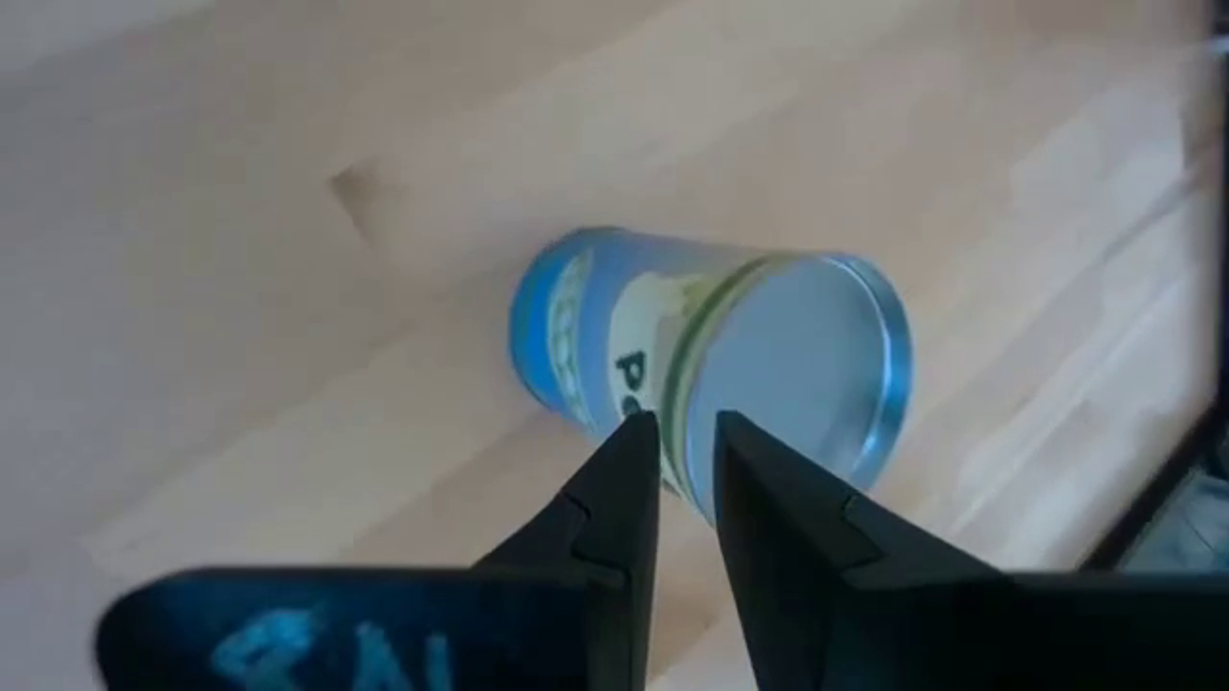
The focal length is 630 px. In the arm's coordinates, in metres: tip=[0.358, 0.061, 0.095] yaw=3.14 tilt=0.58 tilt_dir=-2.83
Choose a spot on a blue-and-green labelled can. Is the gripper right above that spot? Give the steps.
Blue-and-green labelled can: pixel (711, 356)
Where the gripper would land: (469, 349)
Error right in the picture ≈ 0.019 m
Error up in the picture ≈ 0.013 m
Picture right, in the arm's axes = (cos(yaw), sin(yaw)) = (cos(3.14), sin(3.14)) = (-1.000, 0.002)
Picture up, in the arm's axes = (-sin(yaw), cos(yaw)) = (-0.002, -1.000)
Move = error right × picture right + error up × picture up = 0.019 × (-1.000, 0.002) + 0.013 × (-0.002, -1.000) = (-0.019, -0.013) m
Goal = tip + move = (0.358, 0.061) + (-0.019, -0.013) = (0.339, 0.048) m
Length of the move = √((-0.019)² + (-0.013)²) = 0.023 m
Lined up (within 0.02 m)? 0.023 ≥ 0.02, so no
